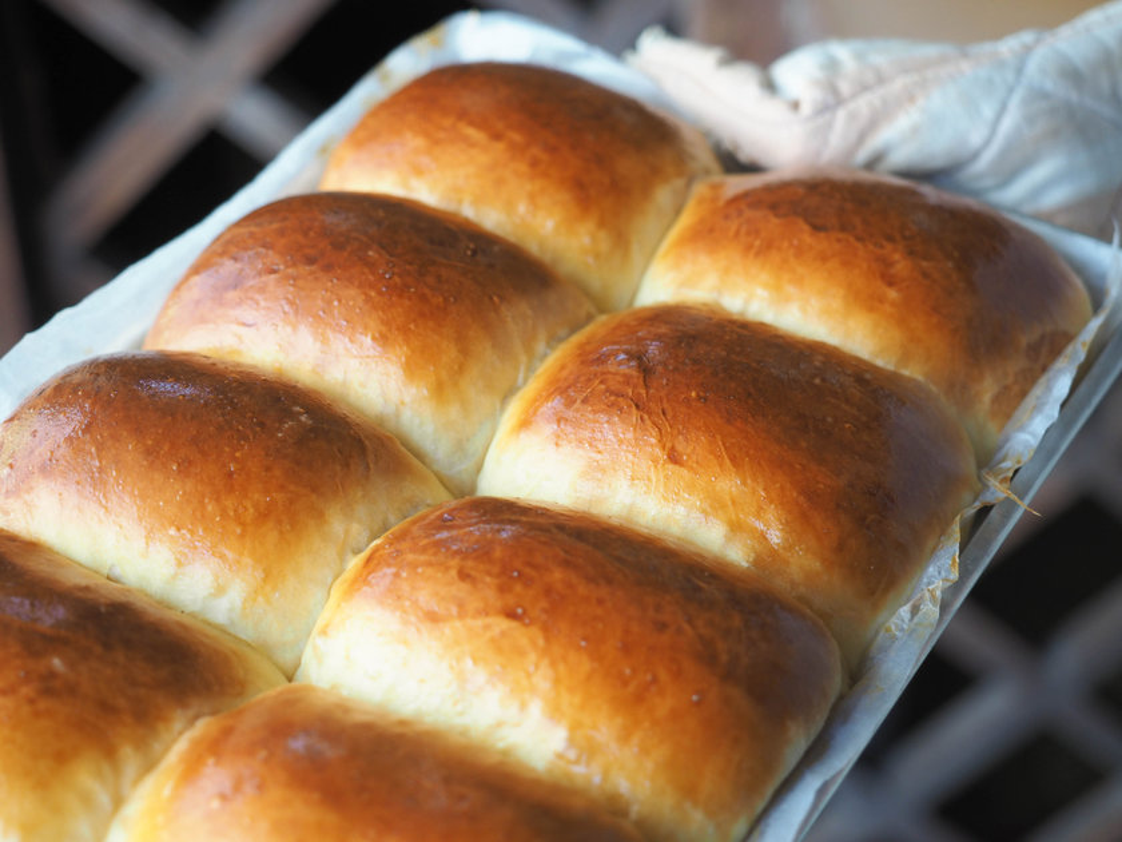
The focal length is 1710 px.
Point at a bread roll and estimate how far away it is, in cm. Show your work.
Location: (747, 453)
Edge pixels: (522, 393), (955, 513)
Size in pixels = √((955 - 522)² + (513 - 393)²) = 449 px
Real size ≈ 9.3 cm
Depth = focal length × real size / size in pixels = 1710 × 9.3 / 449 = 35.4 cm
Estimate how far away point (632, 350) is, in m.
0.37
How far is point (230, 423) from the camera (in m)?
0.35
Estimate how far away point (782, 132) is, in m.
0.45
